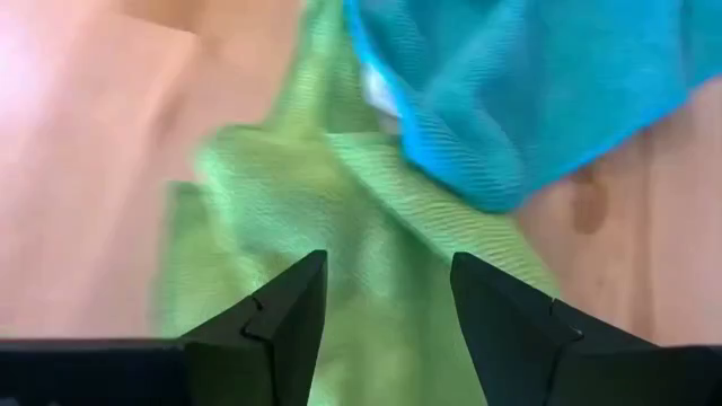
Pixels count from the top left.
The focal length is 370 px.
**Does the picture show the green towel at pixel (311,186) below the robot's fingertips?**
No.

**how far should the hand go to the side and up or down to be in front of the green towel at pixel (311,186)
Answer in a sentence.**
Centering the claw on the green towel at pixel (311,186) means moving it 0.03 meters to the left and 0.01 meters up.

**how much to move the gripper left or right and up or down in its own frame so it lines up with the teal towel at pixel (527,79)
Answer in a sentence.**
In the end effector's frame, pointing the fingers straight at the teal towel at pixel (527,79) calls for a shift of 0.06 meters to the right and 0.05 meters up.

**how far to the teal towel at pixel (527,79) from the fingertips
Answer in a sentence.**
The Euclidean distance from the gripper fingertips to the teal towel at pixel (527,79) is 0.11 meters.

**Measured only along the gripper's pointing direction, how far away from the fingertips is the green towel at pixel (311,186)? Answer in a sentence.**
In the gripper's forward direction, the gap from the tips to the green towel at pixel (311,186) measures 0.04 meters.

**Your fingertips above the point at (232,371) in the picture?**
Yes.

